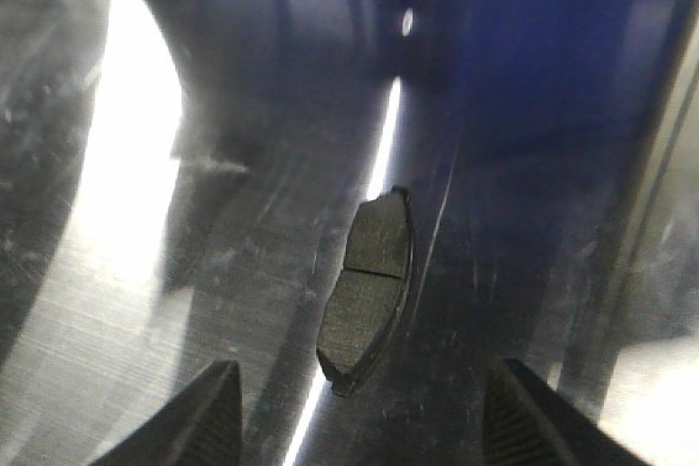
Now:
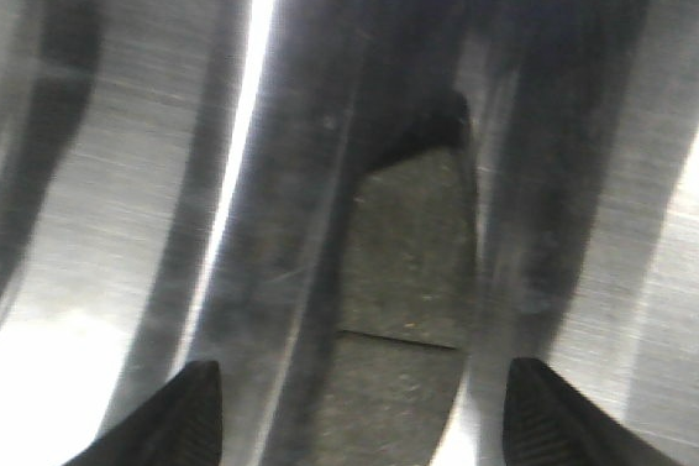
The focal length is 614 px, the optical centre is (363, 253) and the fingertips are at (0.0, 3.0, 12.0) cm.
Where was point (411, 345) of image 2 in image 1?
[375, 274]
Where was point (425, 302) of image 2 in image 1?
[383, 253]
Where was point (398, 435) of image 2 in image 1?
[364, 316]
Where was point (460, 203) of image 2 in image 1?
[402, 212]
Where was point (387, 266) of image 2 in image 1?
[367, 237]
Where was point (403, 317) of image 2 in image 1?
[372, 260]
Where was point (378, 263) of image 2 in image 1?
[363, 236]
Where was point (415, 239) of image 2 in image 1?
[381, 226]
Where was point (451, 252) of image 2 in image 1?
[397, 232]
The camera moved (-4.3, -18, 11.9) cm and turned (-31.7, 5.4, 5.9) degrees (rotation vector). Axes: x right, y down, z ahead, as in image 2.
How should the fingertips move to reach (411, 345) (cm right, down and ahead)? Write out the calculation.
In image 1: (375, 274)
Lens distortion: small
Corrected for the turn = (375, 274) rotated by (31.7, -5.4, -5.9) degrees = (296, -96)
Shift in y = -96 − 345 = -441 px
Pixels from centre = -96 − 253 = -349 px
Depth = (focal length × move down − pixels from centre × move ahead) ÷ shift = (614 × (-18) − (-349) × 11.9) ÷ (-441) = (-11052 − (-4153.1)) ÷ (-441) = -6898.9 ÷ (-441) = 15.6 cm
Right of the camera = (x − centre x) × depth ÷ focal length = (411 − 363) × 15.6 ÷ 614 = 1.2 cm
Down from the camera = (y − centre y) × depth ÷ focal length = (345 − 253) × 15.6 ÷ 614 = 2.3 cm
From the fingertips = (right, down, depth) − fingertips = (1.2, 2.3, 15.6) − (0.0, 3.0, 12.0) = (1.2, -0.7, 3.6) cm
Between the fingers? no
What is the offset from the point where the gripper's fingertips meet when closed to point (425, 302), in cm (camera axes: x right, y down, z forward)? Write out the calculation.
In image 1: (383, 253)
Lens distortion: small
Corrected for the turn = (383, 253) rotated by (31.7, -5.4, -5.9) degrees = (302, -125)
Shift in y = -125 − 302 = -427 px
Pixels from centre = -125 − 253 = -378 px
Depth = (focal length × move down − pixels from centre × move ahead) ÷ shift = (614 × (-18) − (-378) × 11.9) ÷ (-427) = (-11052 − (-4498.2)) ÷ (-427) = -6553.8 ÷ (-427) = 15.3 cm
Right of the camera = (x − centre x) × depth ÷ focal length = (425 − 363) × 15.3 ÷ 614 = 1.5 cm
Down from the camera = (y − centre y) × depth ÷ focal length = (302 − 253) × 15.3 ÷ 614 = 1.2 cm
From the fingertips = (right, down, depth) − fingertips = (1.5, 1.2, 15.3) − (0.0, 3.0, 12.0) = (1.5, -1.8, 3.3) cm
Between the fingers? no
